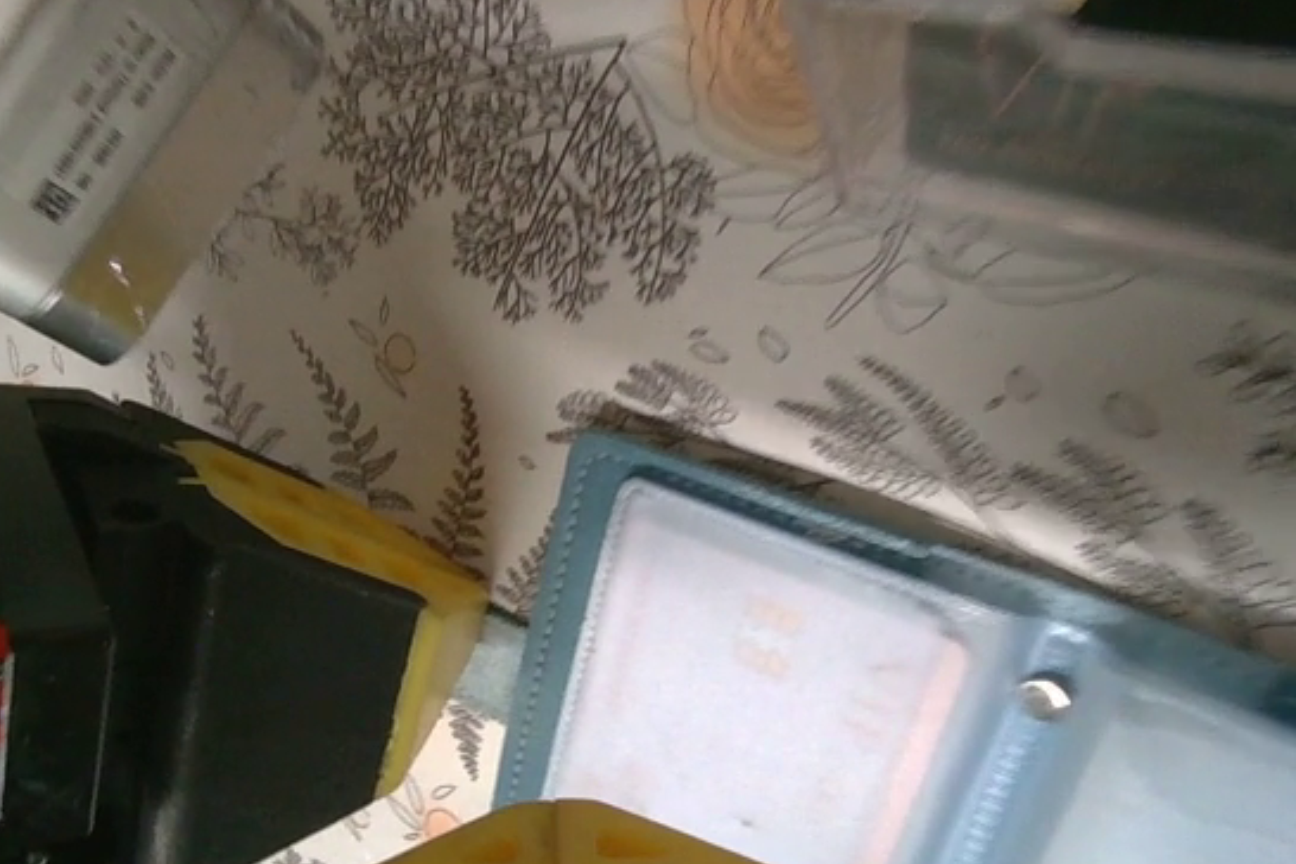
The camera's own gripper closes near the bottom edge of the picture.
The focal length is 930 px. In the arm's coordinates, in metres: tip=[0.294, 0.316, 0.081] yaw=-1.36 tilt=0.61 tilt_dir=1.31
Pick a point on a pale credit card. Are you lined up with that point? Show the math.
Pale credit card: at (774, 670)
Going straight down, the gripper lands at: (748, 664)
Offset right in the picture ≈ 0.004 m
Offset up in the picture ≈ -0.001 m
Picture right, in the arm's axes = (cos(yaw), sin(yaw)) = (cos(-1.36), sin(-1.36)) = (0.209, -0.978)
Picture up, in the arm's axes = (-sin(yaw), cos(yaw)) = (0.978, 0.209)
Move = offset right × picture right + offset up × picture up = 0.004 × (0.209, -0.978) + (-0.001) × (0.978, 0.209) = (0.000, -0.004) m
New position = tip + move = (0.294, 0.316) + (0.000, -0.004) = (0.294, 0.312) m
Distance to move = √(0.000² + (-0.004)²) = 0.004 m
Lined up (within 0.02 m)? 0.004 < 0.02, so yes
